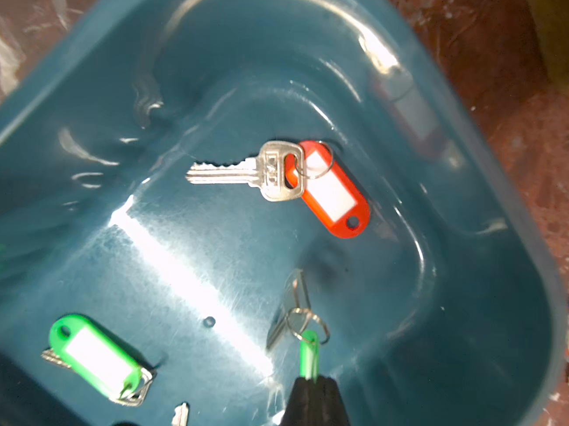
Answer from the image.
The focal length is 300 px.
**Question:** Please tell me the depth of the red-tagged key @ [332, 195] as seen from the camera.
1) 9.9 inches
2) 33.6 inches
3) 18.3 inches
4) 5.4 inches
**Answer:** 4) 5.4 inches

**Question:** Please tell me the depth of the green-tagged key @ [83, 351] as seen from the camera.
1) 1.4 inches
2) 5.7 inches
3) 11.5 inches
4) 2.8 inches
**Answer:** 2) 5.7 inches

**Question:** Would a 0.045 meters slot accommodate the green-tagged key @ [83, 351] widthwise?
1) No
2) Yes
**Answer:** 2) Yes

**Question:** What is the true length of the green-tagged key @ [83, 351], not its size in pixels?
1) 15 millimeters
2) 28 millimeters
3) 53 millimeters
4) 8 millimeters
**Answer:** 3) 53 millimeters

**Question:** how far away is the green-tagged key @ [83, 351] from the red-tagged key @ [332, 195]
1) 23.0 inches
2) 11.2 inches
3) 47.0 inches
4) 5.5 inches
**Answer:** 4) 5.5 inches

